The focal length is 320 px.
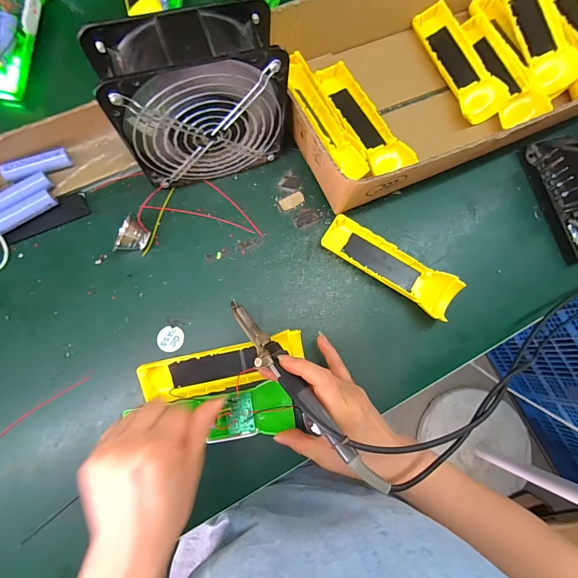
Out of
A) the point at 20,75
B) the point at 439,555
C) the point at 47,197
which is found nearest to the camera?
the point at 439,555

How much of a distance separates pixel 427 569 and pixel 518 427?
1120 millimetres

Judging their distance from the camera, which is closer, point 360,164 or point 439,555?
point 439,555

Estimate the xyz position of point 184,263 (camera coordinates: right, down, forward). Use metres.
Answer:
(-0.116, -0.028, 0.365)

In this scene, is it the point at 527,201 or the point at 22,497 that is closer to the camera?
the point at 22,497

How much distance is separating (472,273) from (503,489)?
98.7 centimetres

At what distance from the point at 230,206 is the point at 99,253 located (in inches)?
5.96

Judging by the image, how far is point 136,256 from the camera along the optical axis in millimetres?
362

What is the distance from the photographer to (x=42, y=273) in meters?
0.353

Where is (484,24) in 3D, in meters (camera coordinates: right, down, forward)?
(0.253, -0.342, 0.411)

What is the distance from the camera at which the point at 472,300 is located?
1.239ft

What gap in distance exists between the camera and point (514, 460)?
1.003 meters

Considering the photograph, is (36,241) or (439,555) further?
(36,241)

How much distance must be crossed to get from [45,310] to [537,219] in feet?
1.931

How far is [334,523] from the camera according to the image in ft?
0.744

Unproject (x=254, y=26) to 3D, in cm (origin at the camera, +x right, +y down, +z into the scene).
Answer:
(-2.8, -21.6, 26.8)

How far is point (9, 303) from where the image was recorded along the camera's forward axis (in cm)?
34.5

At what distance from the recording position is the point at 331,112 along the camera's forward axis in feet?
1.223

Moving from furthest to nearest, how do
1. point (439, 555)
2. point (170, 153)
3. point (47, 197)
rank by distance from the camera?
point (47, 197), point (170, 153), point (439, 555)

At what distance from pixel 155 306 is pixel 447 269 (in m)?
0.340

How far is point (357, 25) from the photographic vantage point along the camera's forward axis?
0.404 m

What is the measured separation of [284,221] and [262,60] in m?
0.160

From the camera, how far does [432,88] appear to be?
42.0 centimetres
